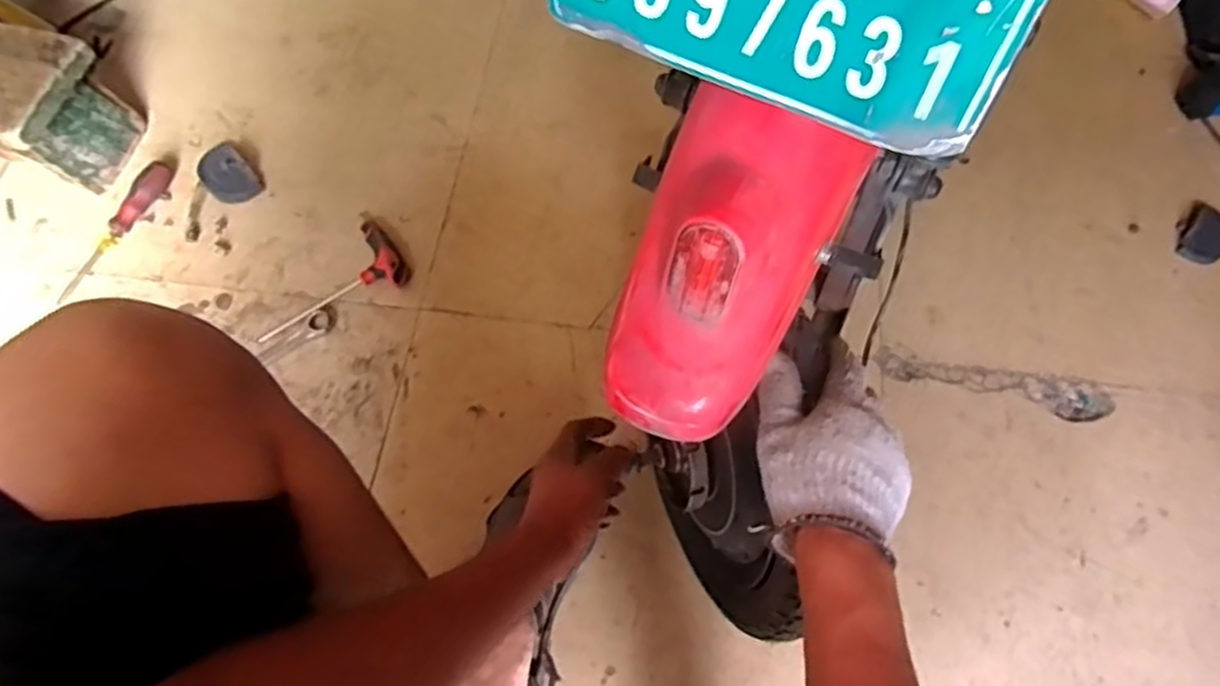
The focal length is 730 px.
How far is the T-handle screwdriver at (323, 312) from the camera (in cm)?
91.5
